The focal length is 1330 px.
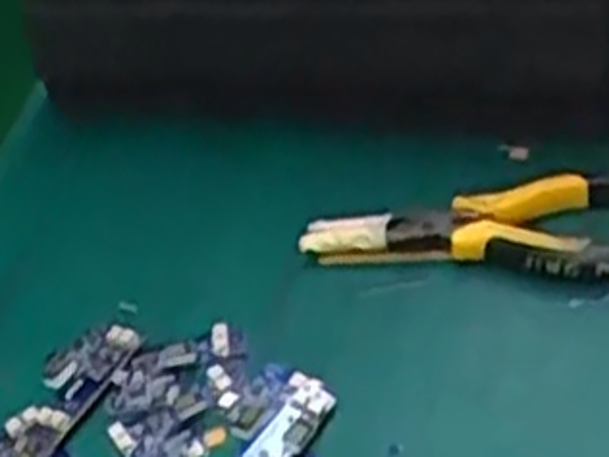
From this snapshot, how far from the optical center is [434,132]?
2.104ft

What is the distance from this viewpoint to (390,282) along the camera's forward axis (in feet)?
1.932

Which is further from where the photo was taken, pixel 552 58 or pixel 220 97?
pixel 220 97

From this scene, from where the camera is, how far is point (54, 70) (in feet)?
2.274

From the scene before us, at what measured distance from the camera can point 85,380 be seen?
57.1 centimetres

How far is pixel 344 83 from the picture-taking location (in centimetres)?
63.0

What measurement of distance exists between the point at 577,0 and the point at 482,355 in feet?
0.523

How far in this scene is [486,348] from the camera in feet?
1.789

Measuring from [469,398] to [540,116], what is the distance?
161mm

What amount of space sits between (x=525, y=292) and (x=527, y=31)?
11.6 centimetres

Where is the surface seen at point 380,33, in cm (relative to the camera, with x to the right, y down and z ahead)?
(3.5, -8.9, 60.2)

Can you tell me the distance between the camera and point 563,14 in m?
0.573

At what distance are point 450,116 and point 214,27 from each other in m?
0.120

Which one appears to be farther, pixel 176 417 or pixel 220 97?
pixel 220 97

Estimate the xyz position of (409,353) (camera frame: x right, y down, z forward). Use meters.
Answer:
(0.043, 0.051, 0.550)

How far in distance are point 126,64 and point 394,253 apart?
0.175 m

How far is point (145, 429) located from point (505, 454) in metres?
0.147

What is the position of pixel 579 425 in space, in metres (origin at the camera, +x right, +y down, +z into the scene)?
(0.105, 0.075, 0.510)

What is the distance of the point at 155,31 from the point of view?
0.643 meters

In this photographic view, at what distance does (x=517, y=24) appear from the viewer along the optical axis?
58.2cm
